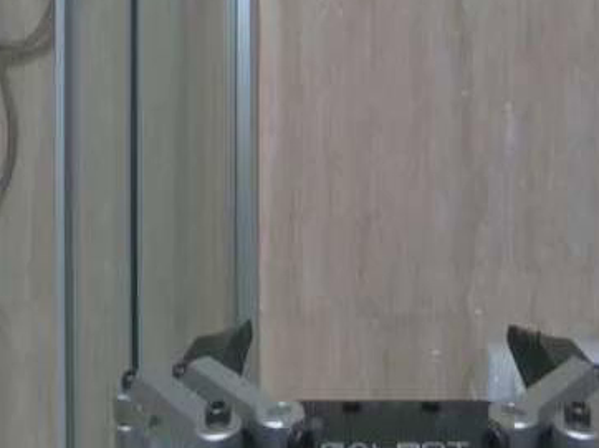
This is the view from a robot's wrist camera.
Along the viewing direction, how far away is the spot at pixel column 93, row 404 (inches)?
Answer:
About 21.1 inches.
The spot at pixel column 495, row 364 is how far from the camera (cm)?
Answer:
About 76.2 centimetres.
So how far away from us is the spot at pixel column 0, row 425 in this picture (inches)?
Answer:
About 40.9 inches.
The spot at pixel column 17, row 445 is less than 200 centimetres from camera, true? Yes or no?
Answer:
Yes.
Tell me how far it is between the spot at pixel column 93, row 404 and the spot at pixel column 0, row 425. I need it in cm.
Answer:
About 62.1 centimetres.
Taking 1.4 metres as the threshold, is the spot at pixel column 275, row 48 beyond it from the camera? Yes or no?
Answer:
No.
